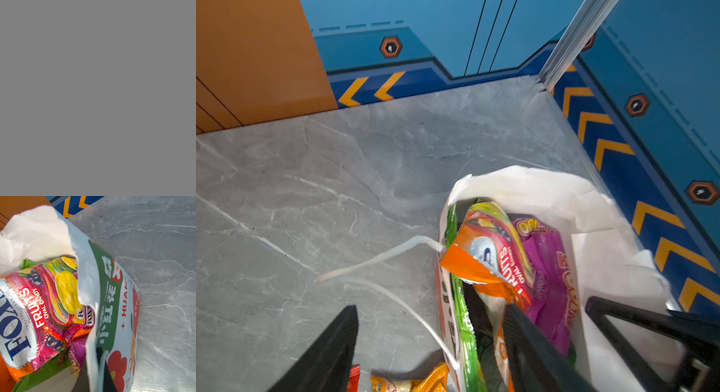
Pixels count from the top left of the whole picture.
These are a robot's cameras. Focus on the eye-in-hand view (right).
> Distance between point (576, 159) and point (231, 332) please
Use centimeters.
74.0 cm.
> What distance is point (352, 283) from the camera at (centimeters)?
36.1 cm.
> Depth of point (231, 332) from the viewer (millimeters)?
298 mm.
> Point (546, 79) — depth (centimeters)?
67.3 cm.
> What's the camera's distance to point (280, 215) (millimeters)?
368 mm.
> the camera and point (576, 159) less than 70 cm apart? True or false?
True.
